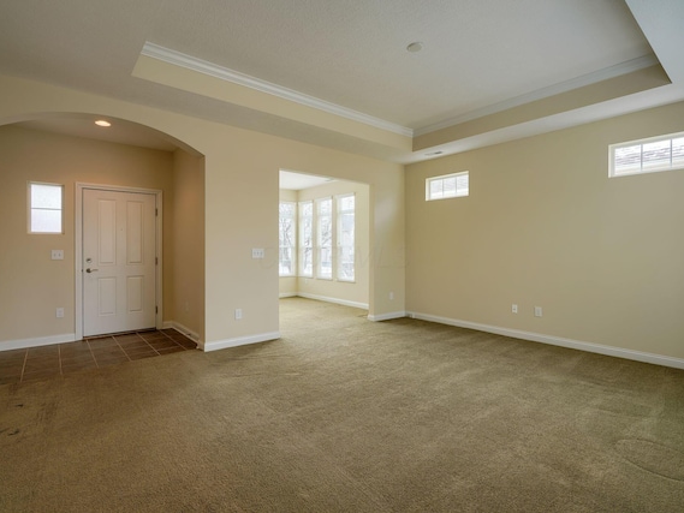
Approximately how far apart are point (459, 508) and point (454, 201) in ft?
15.7

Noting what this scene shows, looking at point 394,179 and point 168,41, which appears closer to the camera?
point 168,41

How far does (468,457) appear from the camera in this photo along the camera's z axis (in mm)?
2228

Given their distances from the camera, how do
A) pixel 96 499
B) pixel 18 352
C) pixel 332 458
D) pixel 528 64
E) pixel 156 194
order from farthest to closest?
pixel 156 194, pixel 18 352, pixel 528 64, pixel 332 458, pixel 96 499

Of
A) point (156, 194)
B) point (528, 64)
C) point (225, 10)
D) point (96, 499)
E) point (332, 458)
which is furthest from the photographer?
point (156, 194)

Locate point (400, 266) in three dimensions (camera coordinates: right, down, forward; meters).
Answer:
(1.09, 0.18, 6.66)

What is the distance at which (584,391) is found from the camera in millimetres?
3277

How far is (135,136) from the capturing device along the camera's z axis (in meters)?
4.90

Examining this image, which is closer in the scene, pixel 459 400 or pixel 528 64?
pixel 459 400

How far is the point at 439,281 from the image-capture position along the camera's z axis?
6.15 meters

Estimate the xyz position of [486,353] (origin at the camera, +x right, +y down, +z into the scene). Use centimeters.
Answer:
(175, 118, 439)

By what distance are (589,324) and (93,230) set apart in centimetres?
683

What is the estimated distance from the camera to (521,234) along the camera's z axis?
5.11 m

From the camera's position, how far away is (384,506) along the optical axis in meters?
1.78

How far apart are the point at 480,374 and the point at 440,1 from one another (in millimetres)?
3325

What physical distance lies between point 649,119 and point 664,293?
192 cm

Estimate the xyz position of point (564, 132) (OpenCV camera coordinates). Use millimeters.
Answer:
(2844, -1587, 4651)

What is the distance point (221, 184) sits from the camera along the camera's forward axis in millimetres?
4428

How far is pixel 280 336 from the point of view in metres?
5.07

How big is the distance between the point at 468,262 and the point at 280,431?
13.8ft

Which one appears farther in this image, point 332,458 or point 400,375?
point 400,375

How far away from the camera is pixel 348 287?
26.7 feet

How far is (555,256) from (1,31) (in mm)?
5932
